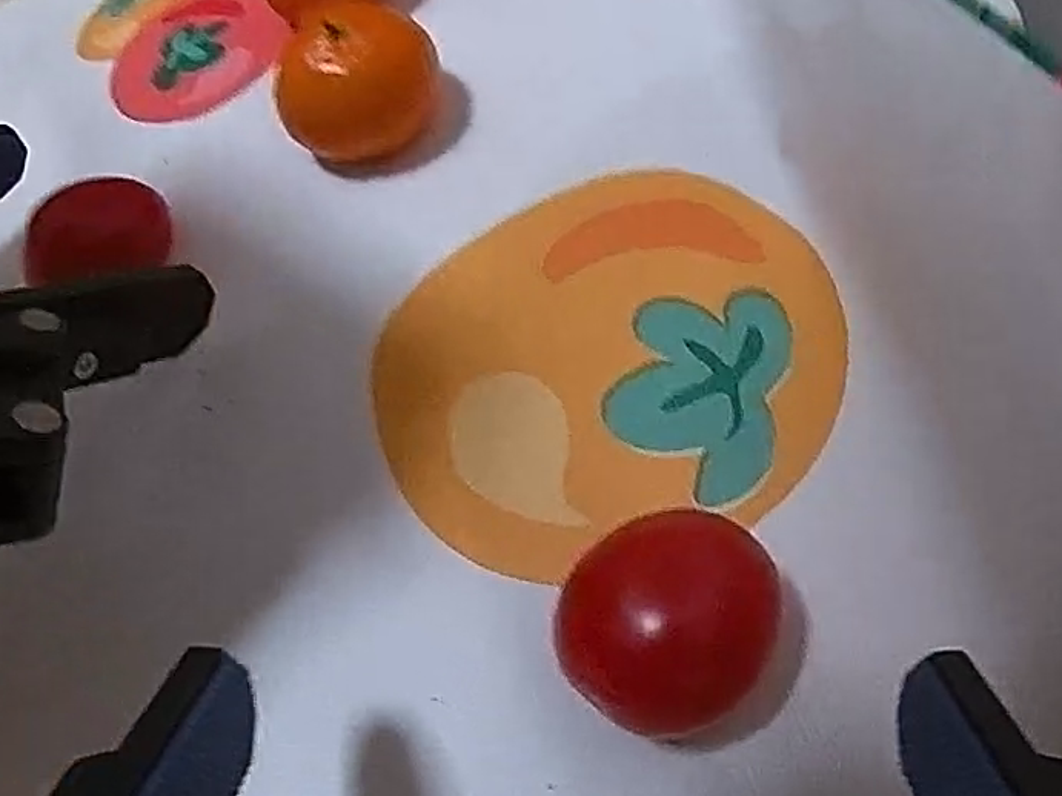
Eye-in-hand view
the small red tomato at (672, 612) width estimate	1.2 in
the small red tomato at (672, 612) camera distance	4.9 in
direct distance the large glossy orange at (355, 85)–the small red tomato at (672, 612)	5.0 in
